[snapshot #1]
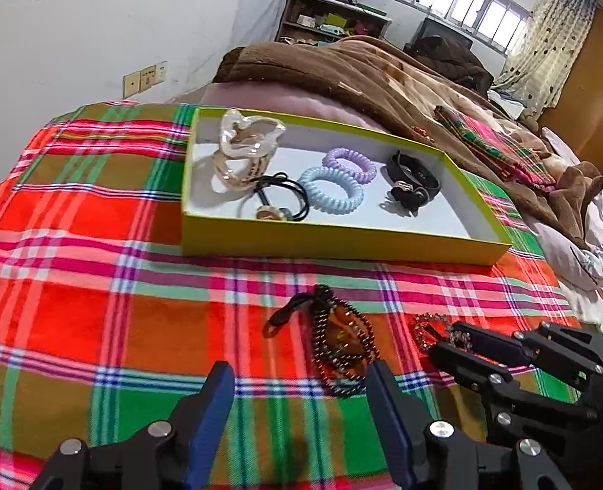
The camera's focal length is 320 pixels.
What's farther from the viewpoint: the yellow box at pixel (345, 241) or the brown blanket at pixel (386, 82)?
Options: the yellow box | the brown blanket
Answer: the brown blanket
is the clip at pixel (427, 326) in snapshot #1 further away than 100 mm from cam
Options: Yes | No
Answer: Yes
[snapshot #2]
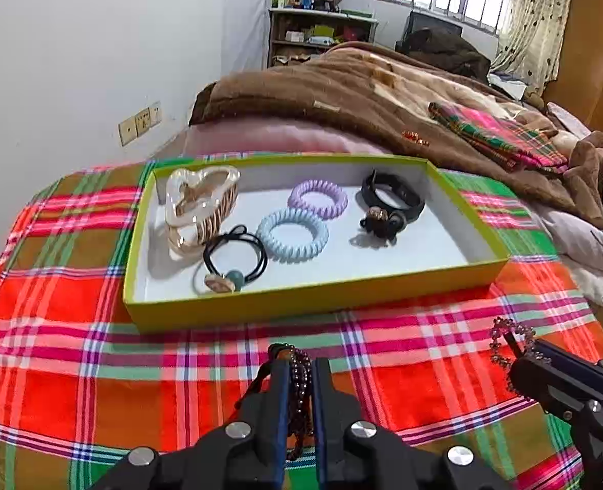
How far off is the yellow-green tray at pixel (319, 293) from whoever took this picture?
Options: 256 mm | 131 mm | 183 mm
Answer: 183 mm
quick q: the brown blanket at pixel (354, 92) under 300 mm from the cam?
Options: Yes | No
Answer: No
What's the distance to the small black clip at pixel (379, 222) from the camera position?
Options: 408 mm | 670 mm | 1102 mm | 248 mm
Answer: 248 mm
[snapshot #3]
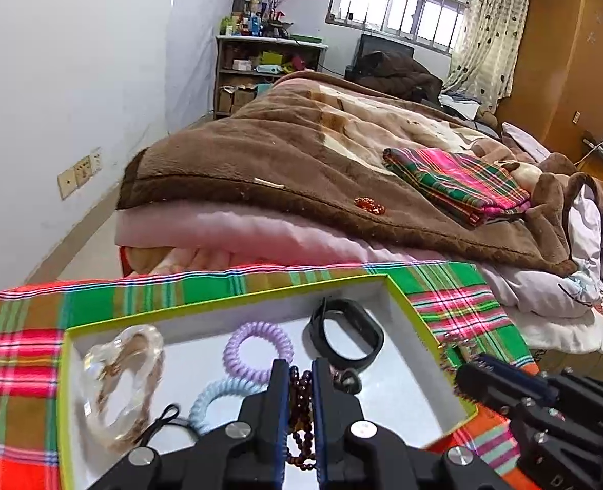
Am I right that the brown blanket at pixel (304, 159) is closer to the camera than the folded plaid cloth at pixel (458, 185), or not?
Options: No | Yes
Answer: Yes
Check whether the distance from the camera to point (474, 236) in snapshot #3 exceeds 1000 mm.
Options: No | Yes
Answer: No
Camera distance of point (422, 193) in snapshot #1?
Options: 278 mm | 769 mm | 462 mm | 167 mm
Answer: 278 mm
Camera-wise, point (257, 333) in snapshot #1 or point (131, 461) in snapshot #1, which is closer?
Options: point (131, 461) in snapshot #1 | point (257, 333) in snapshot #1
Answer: point (131, 461) in snapshot #1
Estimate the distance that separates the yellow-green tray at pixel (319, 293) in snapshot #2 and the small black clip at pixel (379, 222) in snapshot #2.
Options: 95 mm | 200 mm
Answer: 95 mm
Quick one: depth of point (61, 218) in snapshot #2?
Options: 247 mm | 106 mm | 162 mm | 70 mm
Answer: 247 mm
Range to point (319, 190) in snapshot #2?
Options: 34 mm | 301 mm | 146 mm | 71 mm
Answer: 301 mm
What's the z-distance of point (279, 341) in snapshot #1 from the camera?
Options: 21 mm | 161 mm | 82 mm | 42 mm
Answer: 161 mm
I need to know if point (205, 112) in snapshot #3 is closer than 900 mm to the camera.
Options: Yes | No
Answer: No
